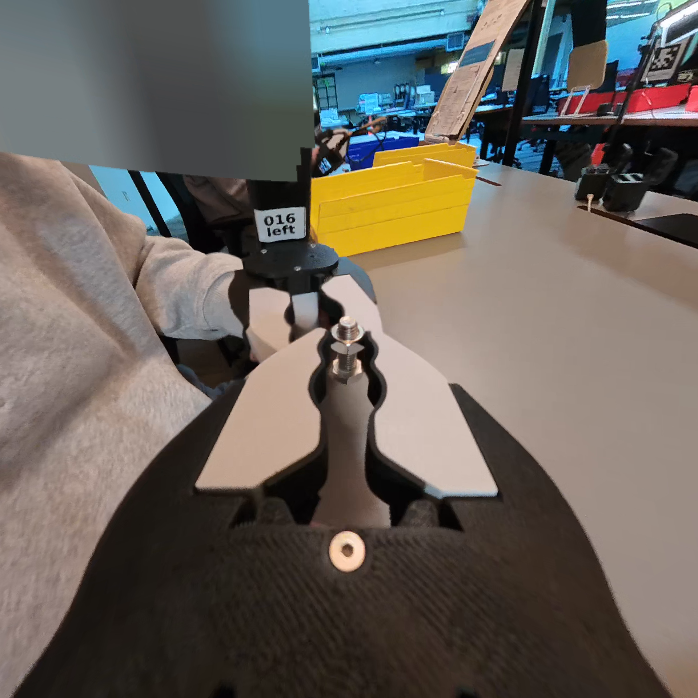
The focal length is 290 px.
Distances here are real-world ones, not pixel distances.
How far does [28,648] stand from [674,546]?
32.6 cm

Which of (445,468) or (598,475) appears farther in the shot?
(598,475)

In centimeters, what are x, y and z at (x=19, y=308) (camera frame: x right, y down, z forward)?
(-20.8, -2.6, 18.4)

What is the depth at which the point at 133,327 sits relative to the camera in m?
0.285

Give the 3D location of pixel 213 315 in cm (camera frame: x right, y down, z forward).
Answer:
(-15.5, -3.8, 33.3)

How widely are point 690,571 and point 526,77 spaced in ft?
5.730

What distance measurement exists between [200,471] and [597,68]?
9.884 ft

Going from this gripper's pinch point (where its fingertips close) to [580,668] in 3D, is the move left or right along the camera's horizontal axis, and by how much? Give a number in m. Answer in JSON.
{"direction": "right", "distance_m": 0.031}

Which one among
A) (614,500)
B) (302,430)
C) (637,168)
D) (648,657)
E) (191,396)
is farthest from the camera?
(637,168)

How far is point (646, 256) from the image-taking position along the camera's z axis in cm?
41.7

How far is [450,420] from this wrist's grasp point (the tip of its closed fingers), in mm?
75

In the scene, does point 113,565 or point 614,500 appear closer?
point 113,565

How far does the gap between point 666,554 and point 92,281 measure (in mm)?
442

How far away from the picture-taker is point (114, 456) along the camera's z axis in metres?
0.215

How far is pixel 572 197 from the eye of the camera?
66.3 centimetres

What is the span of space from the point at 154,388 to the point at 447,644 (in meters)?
0.304

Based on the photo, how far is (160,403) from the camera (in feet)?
0.873

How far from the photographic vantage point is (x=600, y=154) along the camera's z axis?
2.704 m

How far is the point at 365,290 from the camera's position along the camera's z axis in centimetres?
20.7

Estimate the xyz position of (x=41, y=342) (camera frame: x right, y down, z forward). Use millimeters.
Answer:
(-202, -4, 192)

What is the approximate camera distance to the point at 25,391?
0.178m

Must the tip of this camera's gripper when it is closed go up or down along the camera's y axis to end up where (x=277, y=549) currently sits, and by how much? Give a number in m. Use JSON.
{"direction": "down", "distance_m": 0.042}

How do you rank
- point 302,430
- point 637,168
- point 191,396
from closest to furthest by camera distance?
point 302,430 → point 191,396 → point 637,168

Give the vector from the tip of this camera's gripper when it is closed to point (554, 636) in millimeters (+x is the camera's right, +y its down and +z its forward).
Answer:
(30, 48, -104)

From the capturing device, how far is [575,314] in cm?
33.3

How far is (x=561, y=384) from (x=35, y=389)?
0.392m
